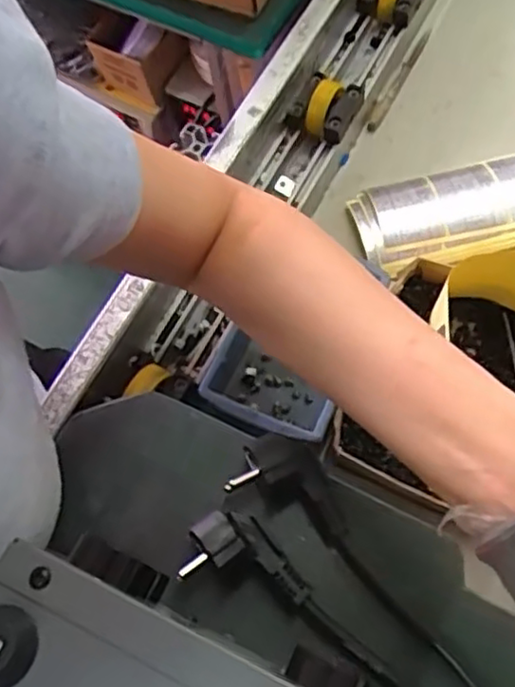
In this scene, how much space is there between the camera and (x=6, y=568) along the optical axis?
252mm

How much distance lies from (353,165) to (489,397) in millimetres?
362

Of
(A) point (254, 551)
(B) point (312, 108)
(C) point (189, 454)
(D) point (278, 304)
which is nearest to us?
(D) point (278, 304)

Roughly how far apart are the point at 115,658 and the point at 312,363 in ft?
0.508

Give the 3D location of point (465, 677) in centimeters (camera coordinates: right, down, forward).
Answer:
(11.2, 17.9, 36.8)

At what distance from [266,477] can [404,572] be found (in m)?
0.097

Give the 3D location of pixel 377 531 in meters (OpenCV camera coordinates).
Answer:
(0.071, 0.110, 0.401)

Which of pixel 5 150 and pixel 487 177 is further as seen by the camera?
pixel 487 177

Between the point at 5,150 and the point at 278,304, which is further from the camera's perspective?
the point at 278,304

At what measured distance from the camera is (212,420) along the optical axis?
439mm

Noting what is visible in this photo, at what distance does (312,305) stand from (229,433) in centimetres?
13.6

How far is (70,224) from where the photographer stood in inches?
11.11

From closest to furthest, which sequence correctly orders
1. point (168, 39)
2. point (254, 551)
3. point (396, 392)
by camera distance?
point (396, 392), point (254, 551), point (168, 39)

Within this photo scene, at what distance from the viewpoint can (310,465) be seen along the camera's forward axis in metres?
0.395

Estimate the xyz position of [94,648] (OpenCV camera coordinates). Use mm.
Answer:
(-54, 102, 240)

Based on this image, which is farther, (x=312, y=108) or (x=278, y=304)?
(x=312, y=108)

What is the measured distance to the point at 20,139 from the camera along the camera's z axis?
23.0 cm

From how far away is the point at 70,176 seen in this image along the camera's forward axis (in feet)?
0.902

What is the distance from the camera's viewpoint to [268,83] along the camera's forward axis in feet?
1.768

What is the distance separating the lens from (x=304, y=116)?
22.08 inches

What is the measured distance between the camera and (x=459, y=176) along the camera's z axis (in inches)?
22.44

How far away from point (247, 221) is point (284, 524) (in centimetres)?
18.1

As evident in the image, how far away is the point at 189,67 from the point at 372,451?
531mm
